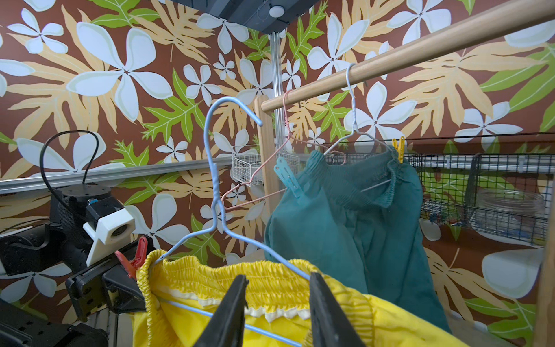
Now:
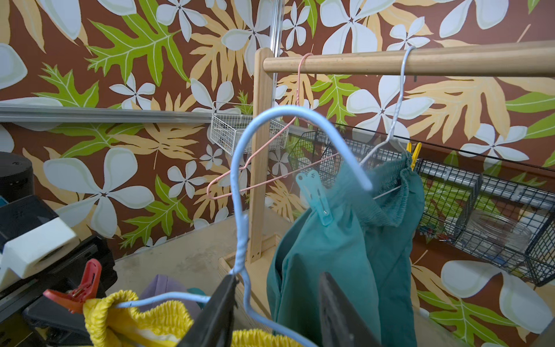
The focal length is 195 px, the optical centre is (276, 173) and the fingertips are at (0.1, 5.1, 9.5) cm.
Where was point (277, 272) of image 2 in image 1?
[266, 240]
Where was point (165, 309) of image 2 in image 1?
[184, 261]
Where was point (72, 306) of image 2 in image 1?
[130, 270]
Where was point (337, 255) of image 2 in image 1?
[306, 217]
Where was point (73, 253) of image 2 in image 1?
[132, 245]
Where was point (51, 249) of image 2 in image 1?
[121, 224]
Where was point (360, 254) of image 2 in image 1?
[327, 216]
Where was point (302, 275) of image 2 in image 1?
[283, 235]
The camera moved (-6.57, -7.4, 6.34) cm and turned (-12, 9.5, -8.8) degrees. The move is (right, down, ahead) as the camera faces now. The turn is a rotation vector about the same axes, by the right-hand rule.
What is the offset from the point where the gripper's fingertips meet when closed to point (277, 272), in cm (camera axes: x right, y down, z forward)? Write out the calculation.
In image 1: (266, 240)
Lens distortion: small
With the camera's turn undone = (266, 240) rotated by (12, -9.5, 8.8) degrees = (227, 193)
Parallax in y = 193 - 272 = -79 px
Pixels from centre = 193 - 173 = 20 px
Depth = (focal length * move down - pixels from centre * move ahead) / parallax = (195 * (-7.4) - 20 * 6.34) / (-79) = (-1443 - 126.8) / (-79) = -1569.8 / (-79) = 19.9 cm
Right of the camera: about 0.1 cm
Down from the camera: about 9.5 cm
Offset = (right, down, depth) - fingertips = (0.1, 9.5, 19.9) - (0.1, 5.1, 9.5) = (0.0, 4.4, 10.4) cm
Between the fingers? no
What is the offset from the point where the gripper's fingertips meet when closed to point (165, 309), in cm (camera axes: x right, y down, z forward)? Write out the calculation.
In image 1: (184, 261)
Lens distortion: small
With the camera's turn undone = (184, 261) rotated by (12, -9.5, 8.8) degrees = (138, 204)
Parallax in y = 204 - 309 = -105 px
Pixels from centre = 204 - 173 = 31 px
Depth = (focal length * move down - pixels from centre * move ahead) / parallax = (195 * (-7.4) - 31 * 6.34) / (-105) = (-1443 - 196.54) / (-105) = -1639.54 / (-105) = 15.6 cm
Right of the camera: about -8.9 cm
Down from the camera: about 10.2 cm
Offset = (right, down, depth) - fingertips = (-8.9, 10.2, 15.6) - (0.1, 5.1, 9.5) = (-9.0, 5.1, 6.1) cm
Between the fingers? no
